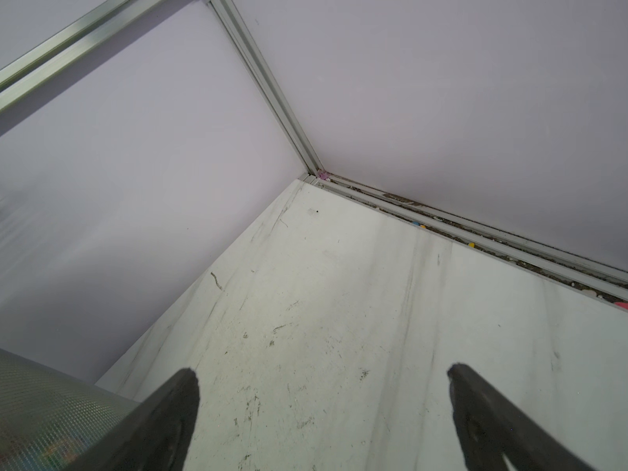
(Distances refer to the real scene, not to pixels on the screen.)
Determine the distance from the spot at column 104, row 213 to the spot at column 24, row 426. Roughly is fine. 12in
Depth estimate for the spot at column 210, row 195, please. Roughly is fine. 22in
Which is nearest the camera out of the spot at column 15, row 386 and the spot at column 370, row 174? the spot at column 15, row 386
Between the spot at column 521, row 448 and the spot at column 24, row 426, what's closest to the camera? the spot at column 521, row 448
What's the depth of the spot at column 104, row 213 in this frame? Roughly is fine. 18in
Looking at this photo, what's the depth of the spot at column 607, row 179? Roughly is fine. 9in
